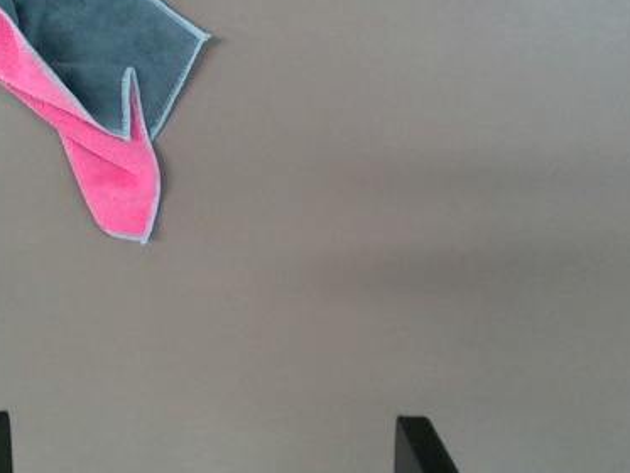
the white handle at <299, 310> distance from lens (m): Not in frame.
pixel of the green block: No green block in view.
